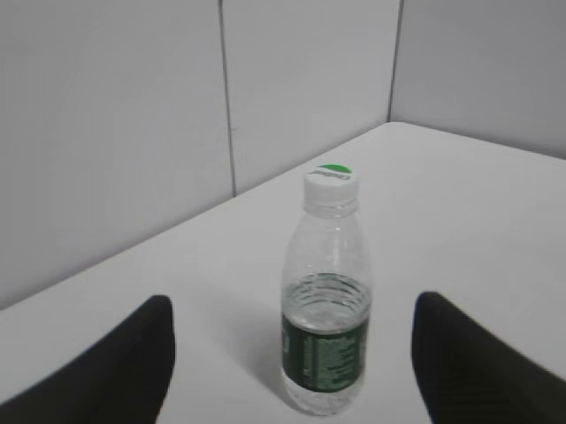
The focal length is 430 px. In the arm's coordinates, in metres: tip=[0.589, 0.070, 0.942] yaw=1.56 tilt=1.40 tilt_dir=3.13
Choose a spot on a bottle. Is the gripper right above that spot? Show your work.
Bottle: at (325, 309)
Spot straight below the gripper: below the image
Offset right in the image ≈ 0.020 m
Offset up in the image ≈ 0.112 m
Image right, in the arm's axes = (cos(yaw), sin(yaw)) = (cos(1.56), sin(1.56)) = (0.011, 1.000)
Image up, in the arm's axes = (-sin(yaw), cos(yaw)) = (-1.000, 0.011)
Move = offset right × image right + offset up × image up = 0.020 × (0.011, 1.000) + 0.112 × (-1.000, 0.011) = (-0.112, 0.021) m
New position = tip + move = (0.589, 0.070) + (-0.112, 0.021) = (0.477, 0.091) m
Length of the move = √((-0.112)² + 0.021²) = 0.114 m
Lined up (within 0.02 m)? 0.114 ≥ 0.02, so no
